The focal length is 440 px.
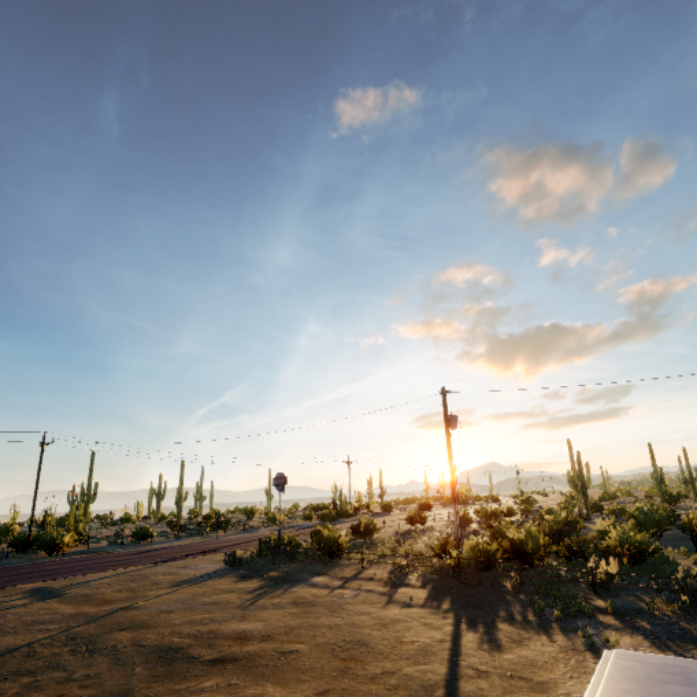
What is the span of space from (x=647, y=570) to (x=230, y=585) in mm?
16724

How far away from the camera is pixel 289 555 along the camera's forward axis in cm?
2278

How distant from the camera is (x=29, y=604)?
14522 mm

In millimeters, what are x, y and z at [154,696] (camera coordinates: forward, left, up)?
(7708, 3707, -6720)

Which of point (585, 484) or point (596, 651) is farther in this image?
point (585, 484)

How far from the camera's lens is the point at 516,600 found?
549 inches

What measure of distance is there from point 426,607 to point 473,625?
7.14 ft

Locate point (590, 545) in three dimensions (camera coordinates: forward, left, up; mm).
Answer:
(20606, -11645, -9807)

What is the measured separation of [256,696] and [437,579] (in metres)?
11.7

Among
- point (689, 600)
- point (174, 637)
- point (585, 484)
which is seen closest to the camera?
point (174, 637)

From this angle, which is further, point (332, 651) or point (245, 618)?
point (245, 618)

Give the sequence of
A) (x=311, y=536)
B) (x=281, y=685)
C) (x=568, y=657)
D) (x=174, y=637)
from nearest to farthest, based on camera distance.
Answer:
(x=281, y=685) < (x=568, y=657) < (x=174, y=637) < (x=311, y=536)

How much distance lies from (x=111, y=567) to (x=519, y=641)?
2039 cm

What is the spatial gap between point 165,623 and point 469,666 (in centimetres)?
853

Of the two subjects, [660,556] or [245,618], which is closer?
[245,618]

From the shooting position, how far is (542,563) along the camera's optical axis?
63.4ft

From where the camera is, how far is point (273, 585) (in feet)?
55.3

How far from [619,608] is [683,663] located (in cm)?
1395

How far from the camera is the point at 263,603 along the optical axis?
14.0m

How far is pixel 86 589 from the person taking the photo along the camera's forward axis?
661 inches

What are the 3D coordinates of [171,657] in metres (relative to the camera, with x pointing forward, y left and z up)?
(9.47, 4.10, -7.30)

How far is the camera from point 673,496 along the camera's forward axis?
2418 inches

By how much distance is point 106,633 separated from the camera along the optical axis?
11.3 metres
